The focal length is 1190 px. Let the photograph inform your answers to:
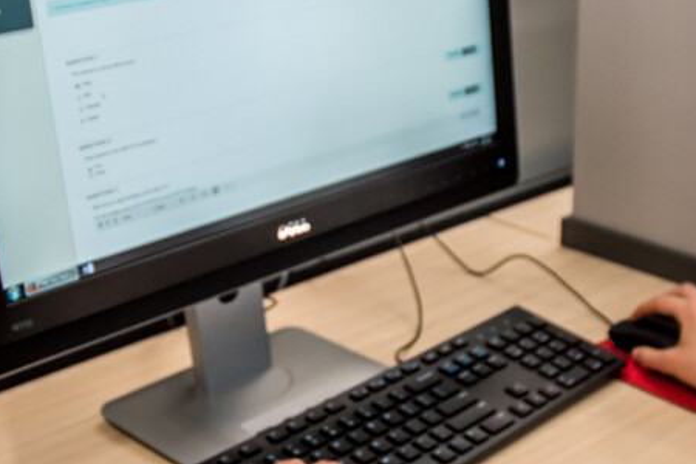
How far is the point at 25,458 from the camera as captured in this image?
96 centimetres

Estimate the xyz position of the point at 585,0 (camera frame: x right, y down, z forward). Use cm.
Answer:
(25, -25, 127)

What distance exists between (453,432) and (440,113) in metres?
0.29

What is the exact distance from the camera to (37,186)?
2.67 feet

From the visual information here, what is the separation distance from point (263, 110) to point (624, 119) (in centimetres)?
51

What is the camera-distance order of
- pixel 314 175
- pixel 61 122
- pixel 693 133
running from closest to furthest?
1. pixel 61 122
2. pixel 314 175
3. pixel 693 133

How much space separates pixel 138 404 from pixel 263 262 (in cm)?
17

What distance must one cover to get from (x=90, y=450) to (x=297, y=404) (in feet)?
0.56

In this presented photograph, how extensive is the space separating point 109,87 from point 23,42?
69 mm

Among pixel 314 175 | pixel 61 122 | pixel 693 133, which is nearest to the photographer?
pixel 61 122

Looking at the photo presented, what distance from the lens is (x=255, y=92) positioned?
3.02 feet

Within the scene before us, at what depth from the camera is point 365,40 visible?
99 centimetres

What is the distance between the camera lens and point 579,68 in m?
1.31

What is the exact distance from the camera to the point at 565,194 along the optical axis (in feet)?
4.96

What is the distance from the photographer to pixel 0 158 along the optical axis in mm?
793

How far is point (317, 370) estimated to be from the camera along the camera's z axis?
41.1 inches

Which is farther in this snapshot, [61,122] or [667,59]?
[667,59]

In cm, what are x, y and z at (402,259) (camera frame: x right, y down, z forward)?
(6, 3, 130)

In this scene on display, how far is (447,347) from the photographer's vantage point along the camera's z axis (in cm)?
104

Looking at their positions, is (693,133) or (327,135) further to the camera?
(693,133)

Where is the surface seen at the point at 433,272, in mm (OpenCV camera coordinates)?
(92, 44, 1275)

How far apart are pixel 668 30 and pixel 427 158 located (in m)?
0.33

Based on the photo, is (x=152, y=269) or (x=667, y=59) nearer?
(x=152, y=269)
